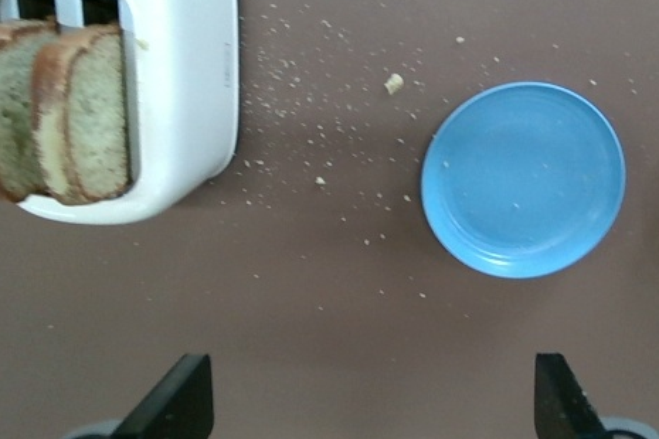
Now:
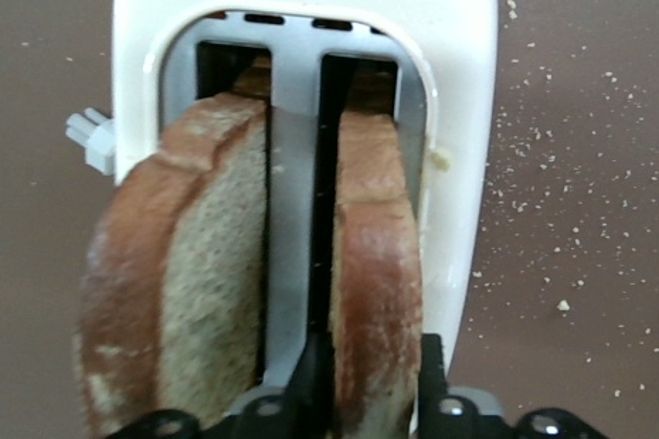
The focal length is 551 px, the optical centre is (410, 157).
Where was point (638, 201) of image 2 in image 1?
[357, 105]
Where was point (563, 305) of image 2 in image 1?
[319, 180]
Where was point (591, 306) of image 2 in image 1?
[339, 180]
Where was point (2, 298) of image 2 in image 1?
out of view
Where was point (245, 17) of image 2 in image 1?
out of view
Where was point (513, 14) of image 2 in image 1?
out of view
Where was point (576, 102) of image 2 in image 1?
[307, 41]
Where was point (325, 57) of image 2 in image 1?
out of view
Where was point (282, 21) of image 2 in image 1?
out of view
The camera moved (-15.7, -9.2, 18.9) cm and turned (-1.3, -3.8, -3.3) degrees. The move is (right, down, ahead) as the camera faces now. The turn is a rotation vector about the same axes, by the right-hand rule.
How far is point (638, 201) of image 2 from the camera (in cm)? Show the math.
In image 1: (357, 105)
Lens distortion: small
With the camera's turn undone = (357, 105) rotated by (1.3, 3.8, 3.3) degrees = (397, 91)
Shift in x = 397 − 638 = -241 px
Pixels from centre = 397 − 410 = -13 px
Depth = (focal length × move right − pixels from centre × move ahead) / shift = (551 × (-15.7) − (-13) × 18.9) / (-241) = (-8650.7 − (-245.7)) / (-241) = -8405 / (-241) = 34.9 cm
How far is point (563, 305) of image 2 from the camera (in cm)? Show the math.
In image 1: (319, 180)
Lens distortion: small
With the camera's turn undone = (319, 180) rotated by (1.3, 3.8, 3.3) degrees = (355, 163)
Shift in x = 355 − 563 = -208 px
Pixels from centre = 355 − 410 = -55 px
Depth = (focal length × move right − pixels from centre × move ahead) / shift = (551 × (-15.7) − (-55) × 18.9) / (-208) = (-8650.7 − (-1039.5)) / (-208) = -7611.2 / (-208) = 36.6 cm
